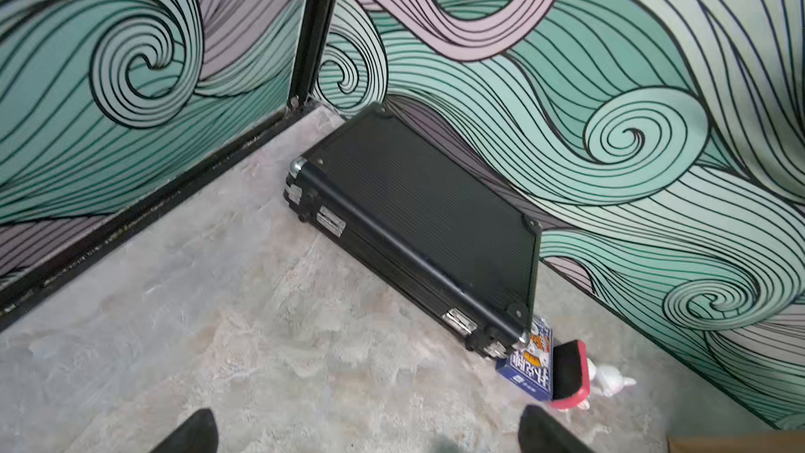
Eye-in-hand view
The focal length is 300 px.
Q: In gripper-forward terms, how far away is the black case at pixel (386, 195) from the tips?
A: about 0.258 m
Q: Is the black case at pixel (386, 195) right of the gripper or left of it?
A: right
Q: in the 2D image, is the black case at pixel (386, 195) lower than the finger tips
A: no
